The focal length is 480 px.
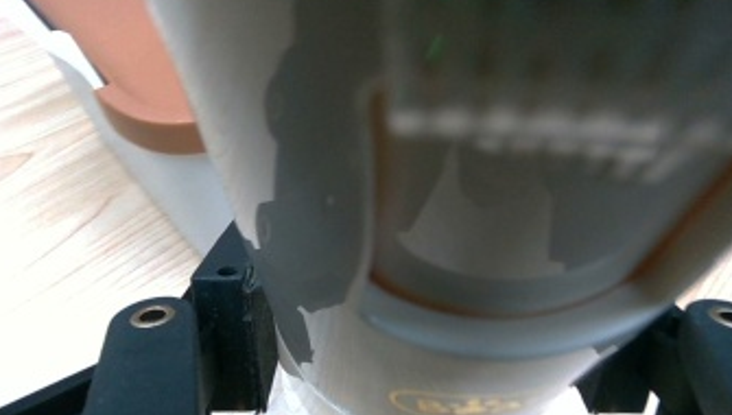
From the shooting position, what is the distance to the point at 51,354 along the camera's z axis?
0.20 metres

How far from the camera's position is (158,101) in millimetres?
153

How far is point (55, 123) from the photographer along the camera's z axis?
11.33 inches

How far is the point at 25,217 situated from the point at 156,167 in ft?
0.42

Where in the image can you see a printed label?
[567,175]

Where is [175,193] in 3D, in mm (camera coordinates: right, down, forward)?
(-71, -5, 178)

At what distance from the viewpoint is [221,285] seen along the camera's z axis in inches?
3.15

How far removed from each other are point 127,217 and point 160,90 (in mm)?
109

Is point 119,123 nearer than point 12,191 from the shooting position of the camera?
Yes

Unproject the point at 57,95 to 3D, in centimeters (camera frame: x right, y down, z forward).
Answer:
(-19.5, -7.1, 30.5)

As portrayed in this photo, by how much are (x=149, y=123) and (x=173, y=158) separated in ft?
0.05

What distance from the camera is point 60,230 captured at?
237 mm

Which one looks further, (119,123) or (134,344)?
(119,123)

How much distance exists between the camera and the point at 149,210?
246 mm

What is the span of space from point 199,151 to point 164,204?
3.16 inches

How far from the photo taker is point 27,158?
269mm

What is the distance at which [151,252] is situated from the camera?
229 mm

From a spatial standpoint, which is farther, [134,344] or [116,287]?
[116,287]
